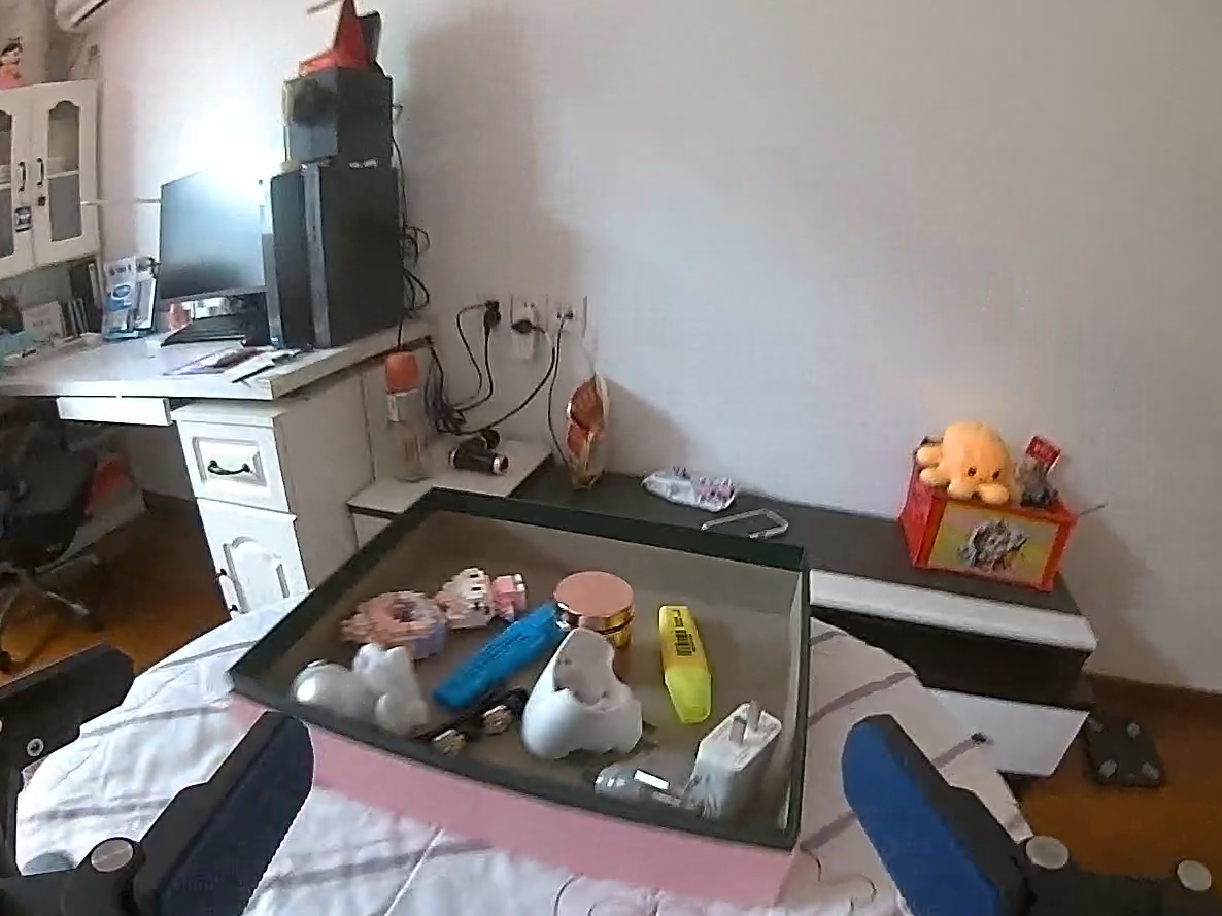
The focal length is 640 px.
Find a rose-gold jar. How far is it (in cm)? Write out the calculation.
Location: (593, 599)
Endpoints: (563, 578), (631, 636)
Size in pixels = √((631 - 563)² + (636 - 578)²) = 89 px
Actual size ≈ 5.0 cm
Depth = focal length × actual size / size in pixels = 640 × 5.0 / 89 = 36.0 cm
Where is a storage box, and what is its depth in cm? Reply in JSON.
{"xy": [508, 799], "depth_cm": 24.7}
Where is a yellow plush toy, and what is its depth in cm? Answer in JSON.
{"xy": [972, 460], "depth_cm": 96.7}
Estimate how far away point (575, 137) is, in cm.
110.4
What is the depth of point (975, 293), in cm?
99.0
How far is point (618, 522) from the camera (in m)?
0.436
